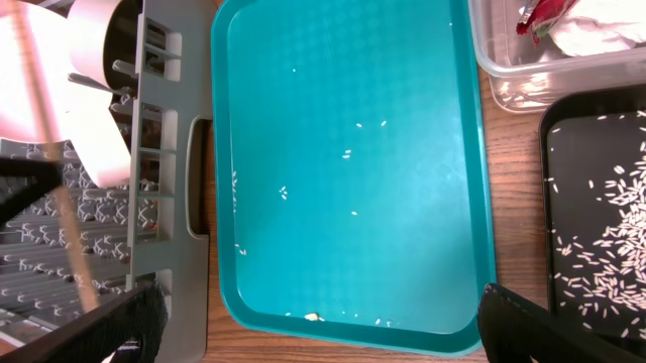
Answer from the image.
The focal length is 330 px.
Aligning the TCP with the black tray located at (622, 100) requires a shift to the right.
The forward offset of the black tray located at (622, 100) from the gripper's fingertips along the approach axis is 6.5 in.
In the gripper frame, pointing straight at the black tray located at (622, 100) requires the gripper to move up.
